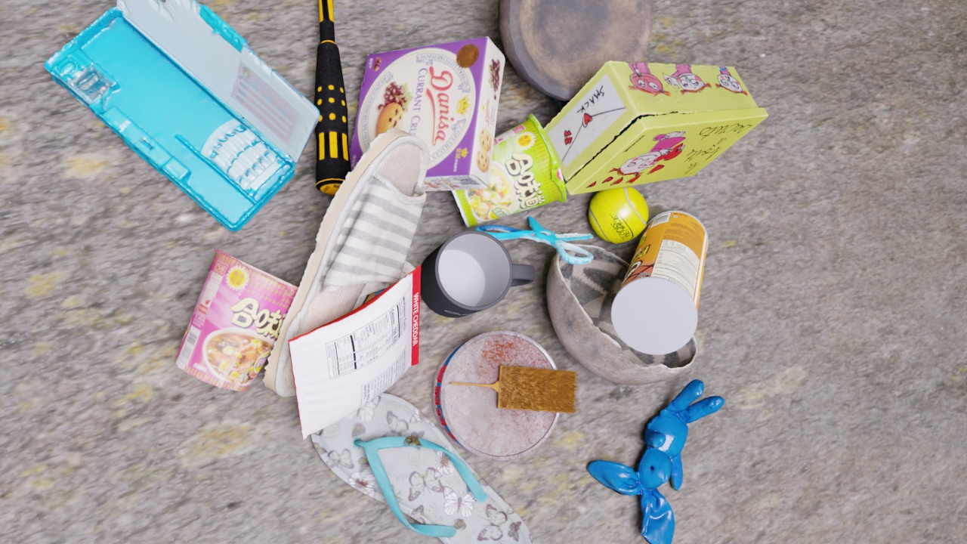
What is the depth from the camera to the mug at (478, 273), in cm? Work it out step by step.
Edges: (423, 301), (506, 249)
Real span across the line of sight ≈ 10.1 cm
Span in pixels = √((506 − 423)² + (301 − 249)²) = 98 px
Focal length ≈ 690 px
Distance = focal length × real span ÷ span in pixels = 690 × 10.1 ÷ 98 = 71.1 cm
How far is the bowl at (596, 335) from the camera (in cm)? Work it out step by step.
Edges: (555, 254), (666, 379)
Real span across the line of sight ≈ 17.6 cm
Span in pixels = √((666 − 555)² + (379 − 254)²) = 167 px
Distance = focal length × real span ÷ span in pixels = 690 × 17.6 ÷ 167 = 72.7 cm
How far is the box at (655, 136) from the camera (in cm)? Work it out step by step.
Edges: (551, 143), (764, 109)
Real span across the line of sight ≈ 22.9 cm
Span in pixels = √((764 − 551)² + (143 − 109)²) = 216 px
Distance = focal length × real span ÷ span in pixels = 690 × 22.9 ÷ 216 = 73.2 cm
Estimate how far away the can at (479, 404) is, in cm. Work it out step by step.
Edges: (496, 331), (496, 459)
Real span across the line of sight ≈ 13.3 cm
Span in pixels = 459 − 331 = 128 px
Distance = focal length × real span ÷ span in pixels = 690 × 13.3 ÷ 128 = 71.7 cm
